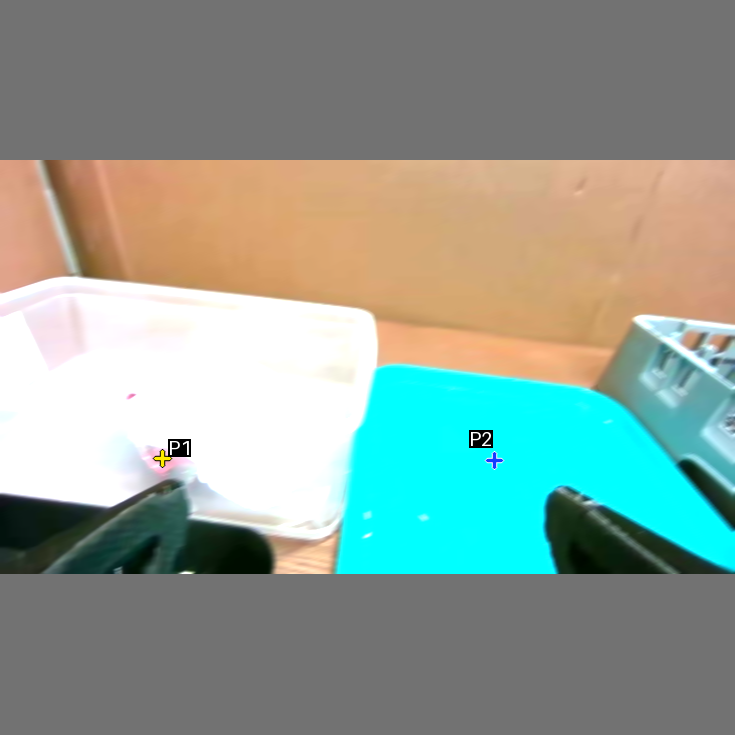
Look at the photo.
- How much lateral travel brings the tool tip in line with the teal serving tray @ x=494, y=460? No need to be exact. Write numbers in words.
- Twelve centimetres right.
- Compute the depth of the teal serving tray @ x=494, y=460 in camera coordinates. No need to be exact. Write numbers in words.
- Thirty-five centimetres.
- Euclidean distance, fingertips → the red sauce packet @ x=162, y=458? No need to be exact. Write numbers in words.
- Twenty-one centimetres.
